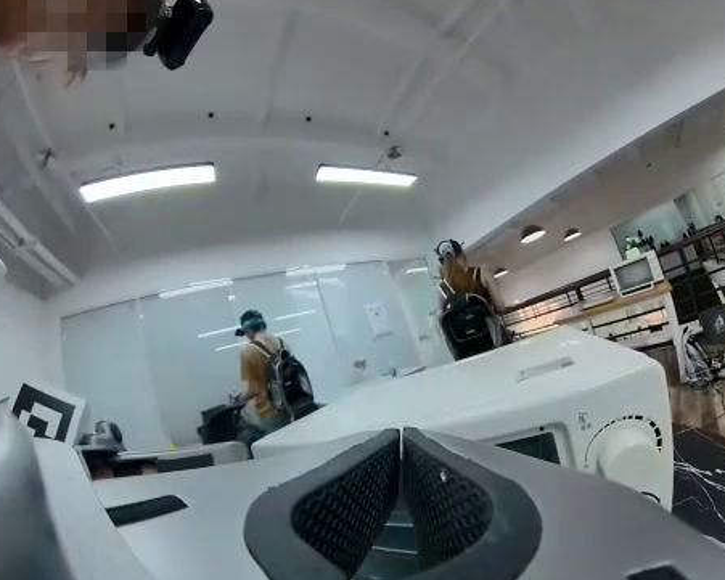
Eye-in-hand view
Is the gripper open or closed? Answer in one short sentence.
The gripper is closed, or very nearly so.
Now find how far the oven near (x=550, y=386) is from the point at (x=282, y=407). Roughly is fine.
1.8 m
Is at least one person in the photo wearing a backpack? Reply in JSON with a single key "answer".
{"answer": "yes"}
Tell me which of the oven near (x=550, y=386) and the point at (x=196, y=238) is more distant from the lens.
the point at (x=196, y=238)
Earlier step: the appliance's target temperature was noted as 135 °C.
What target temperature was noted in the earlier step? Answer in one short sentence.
The noted target temperature was 135 °C.
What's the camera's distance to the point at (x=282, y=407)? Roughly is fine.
1.6 m
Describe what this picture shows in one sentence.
A wide-angle gripper camera view shows a white appliance with a round dial in front of the gripper, with people wearing backpacks in a bright room with glass panels and ceiling lights.
